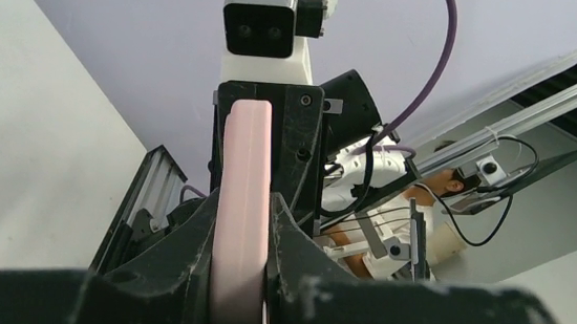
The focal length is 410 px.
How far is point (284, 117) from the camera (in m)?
0.234
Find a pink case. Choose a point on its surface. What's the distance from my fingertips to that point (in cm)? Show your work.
Where the fingertips would meet: pixel (248, 199), depth: about 14.9 cm
Pink case: pixel (241, 222), depth: about 9.5 cm
Forward = object depth - fingertip depth = 9.5 - 14.9 = -5.4 cm
Right of the fingertips: about 0.0 cm
Down from the fingertips: about -0.1 cm
Total distance = sqrt(forward^2 + right^2 + down^2) = sqrt((-5.4)^2 + 0.0^2 + (-0.1)^2) = 5.4 cm
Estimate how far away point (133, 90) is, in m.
0.771
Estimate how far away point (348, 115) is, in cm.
32.1
